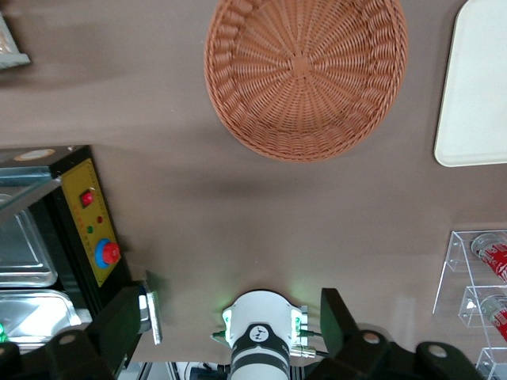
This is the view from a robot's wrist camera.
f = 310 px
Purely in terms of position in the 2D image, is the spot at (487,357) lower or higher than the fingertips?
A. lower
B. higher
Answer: A.
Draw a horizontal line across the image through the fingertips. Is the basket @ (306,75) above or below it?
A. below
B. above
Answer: B.
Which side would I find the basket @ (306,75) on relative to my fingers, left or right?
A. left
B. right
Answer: B.
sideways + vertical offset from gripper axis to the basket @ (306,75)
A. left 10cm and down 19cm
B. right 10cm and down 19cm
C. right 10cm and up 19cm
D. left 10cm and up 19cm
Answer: C.
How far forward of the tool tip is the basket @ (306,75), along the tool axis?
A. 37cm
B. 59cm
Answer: A.
